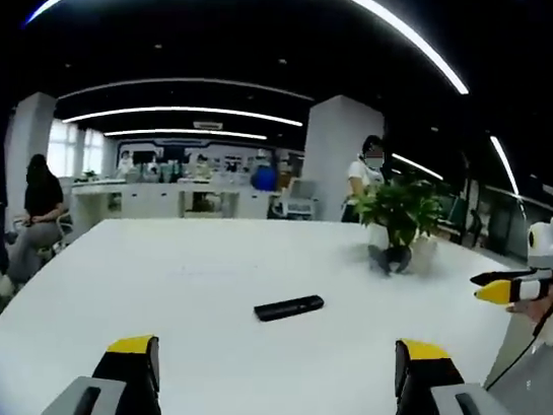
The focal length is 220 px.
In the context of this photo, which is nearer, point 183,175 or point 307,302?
point 307,302

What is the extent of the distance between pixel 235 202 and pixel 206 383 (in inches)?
103.61

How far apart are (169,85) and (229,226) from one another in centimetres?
332.4

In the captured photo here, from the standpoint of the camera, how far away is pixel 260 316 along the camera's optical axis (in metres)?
0.350

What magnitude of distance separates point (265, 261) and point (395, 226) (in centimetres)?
46.5

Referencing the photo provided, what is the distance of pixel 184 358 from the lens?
9.09 inches

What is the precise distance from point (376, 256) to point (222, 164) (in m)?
4.735

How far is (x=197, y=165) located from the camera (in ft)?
14.109

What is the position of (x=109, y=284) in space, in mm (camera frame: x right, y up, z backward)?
(-389, -162, -360)

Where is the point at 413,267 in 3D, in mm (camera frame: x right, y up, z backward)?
(489, -199, -631)

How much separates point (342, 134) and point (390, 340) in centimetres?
289.4

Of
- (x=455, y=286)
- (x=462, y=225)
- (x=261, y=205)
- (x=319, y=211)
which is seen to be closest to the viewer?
(x=455, y=286)

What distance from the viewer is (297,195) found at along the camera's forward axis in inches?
112.46

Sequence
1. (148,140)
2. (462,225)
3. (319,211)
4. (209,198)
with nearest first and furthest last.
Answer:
(462,225), (319,211), (209,198), (148,140)

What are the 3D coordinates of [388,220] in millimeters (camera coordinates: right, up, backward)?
(391, -38, -682)

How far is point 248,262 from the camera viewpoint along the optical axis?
605mm

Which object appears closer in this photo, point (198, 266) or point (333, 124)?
point (198, 266)

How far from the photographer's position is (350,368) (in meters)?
0.239

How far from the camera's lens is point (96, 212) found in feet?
7.535

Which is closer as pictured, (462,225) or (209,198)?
(462,225)

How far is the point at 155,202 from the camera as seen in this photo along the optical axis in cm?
222.6

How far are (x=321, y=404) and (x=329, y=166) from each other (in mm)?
3009

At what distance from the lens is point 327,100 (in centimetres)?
306.8
